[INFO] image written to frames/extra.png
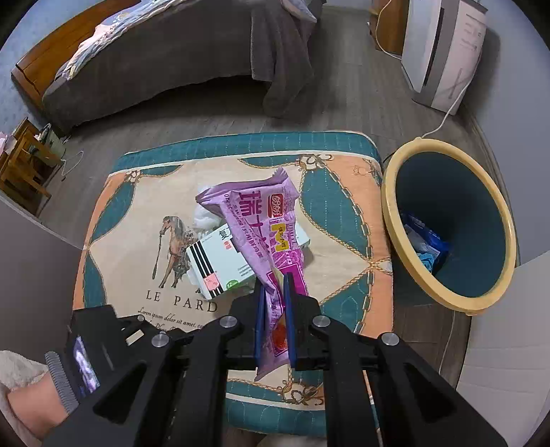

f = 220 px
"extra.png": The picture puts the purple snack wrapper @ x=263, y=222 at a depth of 12.6 cm.
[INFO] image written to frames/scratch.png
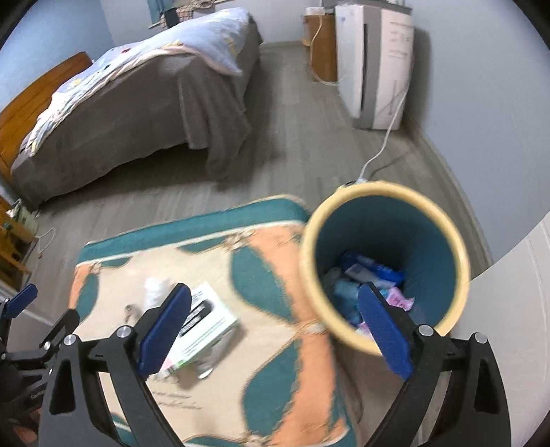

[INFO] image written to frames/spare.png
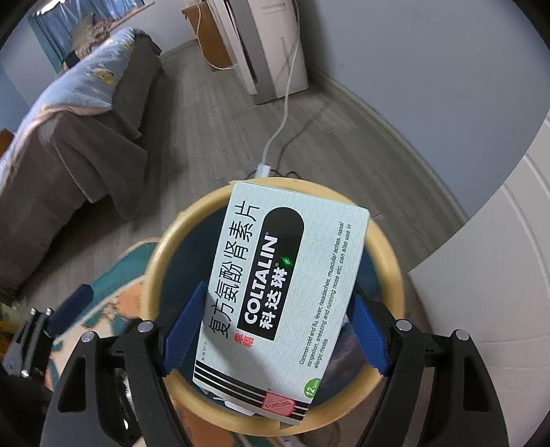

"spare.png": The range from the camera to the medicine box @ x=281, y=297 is 9.7 cm.
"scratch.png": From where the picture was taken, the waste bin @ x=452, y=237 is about 25.8 cm away.
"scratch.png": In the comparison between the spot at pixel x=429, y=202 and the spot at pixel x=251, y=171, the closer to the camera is the spot at pixel x=429, y=202.
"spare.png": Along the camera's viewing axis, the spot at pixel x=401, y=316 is 14.7 cm out.
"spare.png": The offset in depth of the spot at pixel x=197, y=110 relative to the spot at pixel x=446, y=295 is 61.9 cm.
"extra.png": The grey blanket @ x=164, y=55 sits 56.5 cm from the camera.
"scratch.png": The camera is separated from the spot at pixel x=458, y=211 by 53.5 cm.
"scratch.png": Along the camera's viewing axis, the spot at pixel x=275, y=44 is 225.9 cm out.
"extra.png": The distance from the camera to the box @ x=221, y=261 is 22.7 cm.
